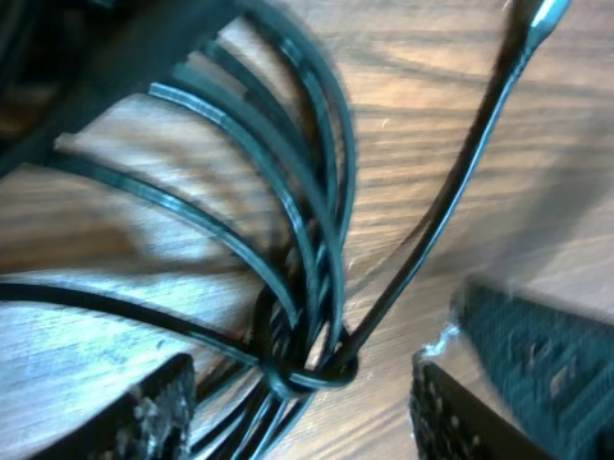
Q: Which object, the surface at [44, 290] or the surface at [480, 405], has more distance to the camera?
A: the surface at [44, 290]
Q: Depth check: which is nearer the camera, the surface at [262, 398] or the surface at [232, 237]?
A: The surface at [232, 237].
Q: Does the surface at [7, 230] fall at a range of less than 5 centimeters from the camera?
A: no
Q: Need depth of the surface at [1, 26] from the camera.
A: Maybe 6.8 centimeters.
Q: Distance from the surface at [1, 26] to the surface at [106, 314]?
A: It comes to 6.5 centimeters.
Q: How far back from the lens is the surface at [106, 314]?
A: Roughly 10.3 centimeters.
